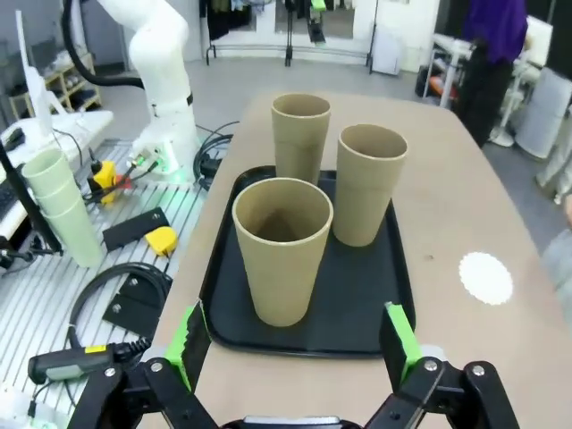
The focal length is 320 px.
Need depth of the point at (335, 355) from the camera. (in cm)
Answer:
Around 33.2 centimetres
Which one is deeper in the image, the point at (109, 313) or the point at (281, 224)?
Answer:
The point at (109, 313)
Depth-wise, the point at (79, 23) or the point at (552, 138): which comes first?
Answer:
The point at (552, 138)
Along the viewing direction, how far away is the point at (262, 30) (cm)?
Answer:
Around 338.5 centimetres
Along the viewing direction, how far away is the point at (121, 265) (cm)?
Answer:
Around 58.2 centimetres
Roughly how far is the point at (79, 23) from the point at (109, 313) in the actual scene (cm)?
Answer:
Around 467.5 centimetres
